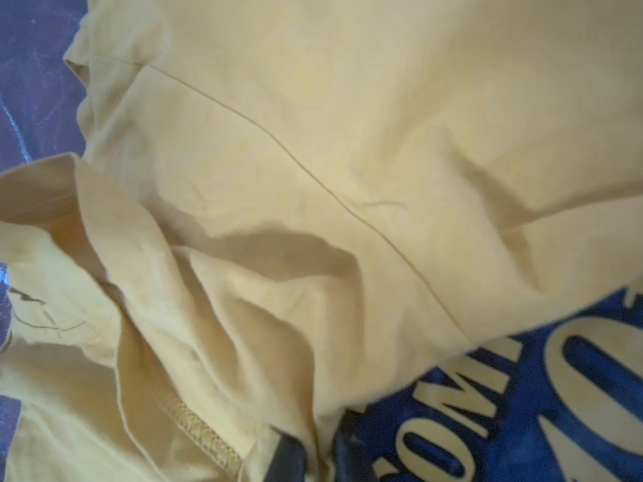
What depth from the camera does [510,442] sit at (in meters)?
0.082

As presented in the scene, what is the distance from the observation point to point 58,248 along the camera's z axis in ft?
0.384

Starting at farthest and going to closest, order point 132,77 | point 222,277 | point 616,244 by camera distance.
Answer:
point 132,77
point 222,277
point 616,244

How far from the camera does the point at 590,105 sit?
0.078 meters

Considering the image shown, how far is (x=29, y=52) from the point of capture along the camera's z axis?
0.208 meters

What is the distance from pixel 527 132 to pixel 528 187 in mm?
14

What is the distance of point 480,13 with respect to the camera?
0.278 ft

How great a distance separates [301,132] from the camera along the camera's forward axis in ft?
0.343

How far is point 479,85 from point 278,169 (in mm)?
66

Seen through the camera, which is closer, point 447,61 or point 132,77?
point 447,61

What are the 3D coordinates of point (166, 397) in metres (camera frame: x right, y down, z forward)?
(-0.061, 0.058, 0.116)

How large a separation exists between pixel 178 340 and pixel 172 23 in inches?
4.97

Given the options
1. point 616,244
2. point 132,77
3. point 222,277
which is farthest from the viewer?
point 132,77

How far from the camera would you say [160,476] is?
4.27 inches

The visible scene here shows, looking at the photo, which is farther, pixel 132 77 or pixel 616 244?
pixel 132 77

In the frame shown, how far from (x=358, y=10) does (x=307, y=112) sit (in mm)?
33

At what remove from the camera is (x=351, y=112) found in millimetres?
97

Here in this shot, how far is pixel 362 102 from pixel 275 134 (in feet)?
0.108

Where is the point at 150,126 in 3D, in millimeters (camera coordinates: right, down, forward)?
(-77, -49, 136)

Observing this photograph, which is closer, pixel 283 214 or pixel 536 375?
pixel 536 375

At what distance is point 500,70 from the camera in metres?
0.085

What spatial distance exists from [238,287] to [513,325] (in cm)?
8.0

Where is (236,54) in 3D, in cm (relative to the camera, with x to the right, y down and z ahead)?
(-3.4, -6.9, 12.0)
